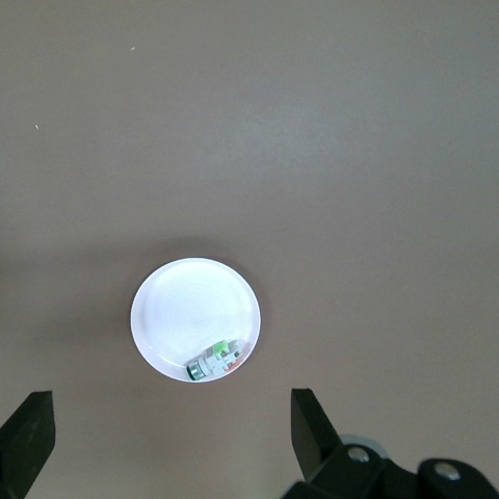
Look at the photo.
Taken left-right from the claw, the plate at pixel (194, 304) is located 0.9 centimetres right.
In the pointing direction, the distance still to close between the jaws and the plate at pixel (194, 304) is 41.4 centimetres.
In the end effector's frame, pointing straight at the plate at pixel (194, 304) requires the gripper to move down.
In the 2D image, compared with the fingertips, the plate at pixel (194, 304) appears higher.
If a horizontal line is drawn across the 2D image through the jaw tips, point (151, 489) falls below it.
